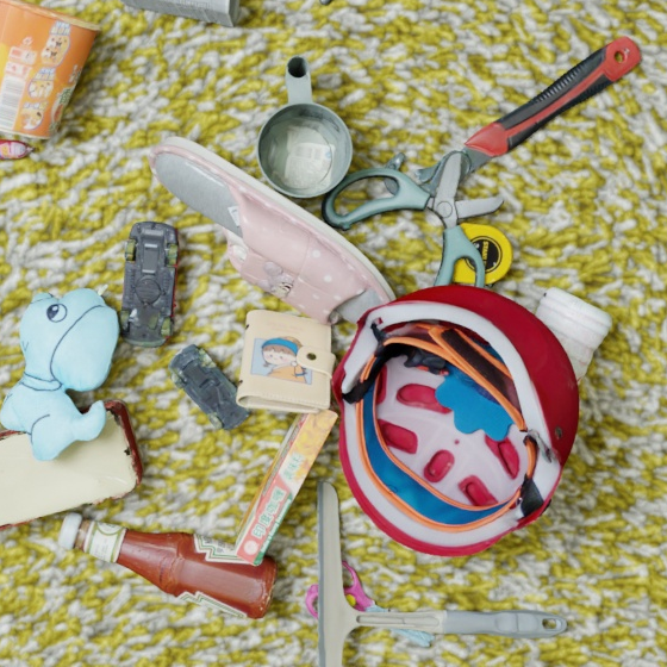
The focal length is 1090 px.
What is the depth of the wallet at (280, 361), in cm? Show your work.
Edges: (285, 313), (285, 412)
Physical size across the line of sight ≈ 9.1 cm
Size in pixels = 412 - 313 = 99 px
Depth = focal length × physical size / size in pixels = 1090 × 9.1 / 99 = 100.2 cm
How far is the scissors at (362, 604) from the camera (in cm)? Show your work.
Edges: (341, 563), (434, 642)
Physical size across the line of sight ≈ 11.7 cm
Size in pixels = √((434 - 341)² + (642 - 563)²) = 122 px
Depth = focal length × physical size / size in pixels = 1090 × 11.7 / 122 = 104.5 cm
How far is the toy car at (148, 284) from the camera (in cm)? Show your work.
Edges: (155, 221), (144, 347)
Physical size across the line of sight ≈ 11.8 cm
Size in pixels = √((155 - 144)² + (347 - 221)²) = 126 px
Depth = focal length × physical size / size in pixels = 1090 × 11.8 / 126 = 102.1 cm
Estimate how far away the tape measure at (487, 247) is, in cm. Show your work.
Edges: (487, 224), (487, 284)
Physical size across the line of sight ≈ 5.7 cm
Size in pixels = 284 - 224 = 60 px
Depth = focal length × physical size / size in pixels = 1090 × 5.7 / 60 = 103.5 cm
